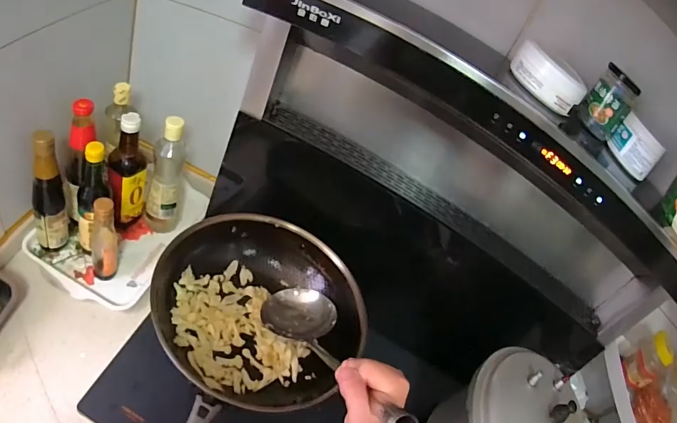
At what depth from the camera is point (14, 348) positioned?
526mm

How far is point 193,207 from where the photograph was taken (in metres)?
0.87

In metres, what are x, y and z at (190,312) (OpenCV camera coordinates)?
(-0.223, 0.153, 0.626)

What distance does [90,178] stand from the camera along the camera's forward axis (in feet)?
2.01

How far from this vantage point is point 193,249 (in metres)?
0.66

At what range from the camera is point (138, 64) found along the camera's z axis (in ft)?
2.58

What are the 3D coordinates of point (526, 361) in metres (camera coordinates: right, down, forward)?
(0.309, 0.213, 0.616)

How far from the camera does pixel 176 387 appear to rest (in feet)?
2.02

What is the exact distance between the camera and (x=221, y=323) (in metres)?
0.65

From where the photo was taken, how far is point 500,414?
525mm

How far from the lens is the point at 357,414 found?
351 mm
